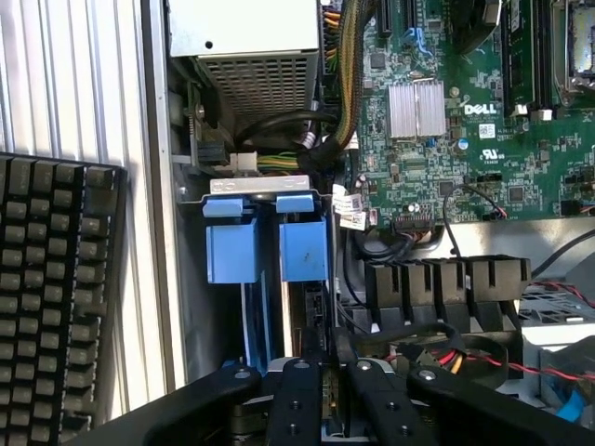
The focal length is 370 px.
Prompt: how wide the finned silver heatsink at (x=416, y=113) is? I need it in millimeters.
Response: 45 millimeters

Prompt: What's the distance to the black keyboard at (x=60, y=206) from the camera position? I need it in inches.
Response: The black keyboard at (x=60, y=206) sits about 11.4 inches away.

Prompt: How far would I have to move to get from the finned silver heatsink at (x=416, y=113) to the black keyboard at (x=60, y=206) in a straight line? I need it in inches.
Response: Just about 11.5 inches.

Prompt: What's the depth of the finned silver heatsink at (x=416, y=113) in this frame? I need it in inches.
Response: 11.5 inches, roughly.

